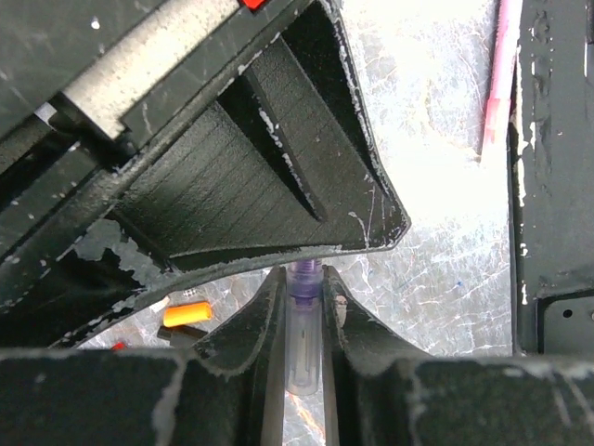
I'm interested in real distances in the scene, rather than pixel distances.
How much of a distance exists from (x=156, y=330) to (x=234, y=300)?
0.063 meters

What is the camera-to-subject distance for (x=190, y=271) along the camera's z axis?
0.082 meters

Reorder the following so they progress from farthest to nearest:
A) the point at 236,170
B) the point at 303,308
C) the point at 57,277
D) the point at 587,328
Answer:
1. the point at 587,328
2. the point at 303,308
3. the point at 236,170
4. the point at 57,277

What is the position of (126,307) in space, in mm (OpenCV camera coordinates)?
(-30, 15, 72)

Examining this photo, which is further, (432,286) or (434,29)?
(432,286)

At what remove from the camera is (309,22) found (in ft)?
0.268

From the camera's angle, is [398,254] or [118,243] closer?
[118,243]

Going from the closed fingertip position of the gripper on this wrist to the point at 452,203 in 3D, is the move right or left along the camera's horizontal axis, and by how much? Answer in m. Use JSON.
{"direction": "right", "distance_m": 0.096}

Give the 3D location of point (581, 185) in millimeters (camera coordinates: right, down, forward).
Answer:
(177, -23, 242)

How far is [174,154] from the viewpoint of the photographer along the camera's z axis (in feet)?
0.264

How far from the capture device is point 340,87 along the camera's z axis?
9.4 cm

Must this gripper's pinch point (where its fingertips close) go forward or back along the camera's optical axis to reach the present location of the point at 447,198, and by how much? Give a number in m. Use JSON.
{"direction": "forward", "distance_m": 0.103}

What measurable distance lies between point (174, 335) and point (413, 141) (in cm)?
20.6

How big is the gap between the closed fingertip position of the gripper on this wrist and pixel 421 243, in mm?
137

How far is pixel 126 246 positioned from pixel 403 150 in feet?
0.671

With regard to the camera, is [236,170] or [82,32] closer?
[82,32]

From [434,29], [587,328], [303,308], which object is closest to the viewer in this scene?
[303,308]

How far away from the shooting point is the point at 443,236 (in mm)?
258

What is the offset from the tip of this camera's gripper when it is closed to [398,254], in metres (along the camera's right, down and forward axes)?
(0.064, 0.002, 0.114)

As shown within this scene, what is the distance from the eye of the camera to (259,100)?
0.077 m

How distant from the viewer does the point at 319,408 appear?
29.8 centimetres

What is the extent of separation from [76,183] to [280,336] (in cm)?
5.9

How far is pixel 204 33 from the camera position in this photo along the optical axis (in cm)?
5.6

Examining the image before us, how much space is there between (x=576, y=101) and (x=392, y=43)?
0.380 feet

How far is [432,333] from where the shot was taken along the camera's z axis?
0.276 metres

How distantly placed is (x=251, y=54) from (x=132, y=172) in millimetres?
26

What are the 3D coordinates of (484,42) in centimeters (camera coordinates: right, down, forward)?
(10.8, -10.4, 22.7)
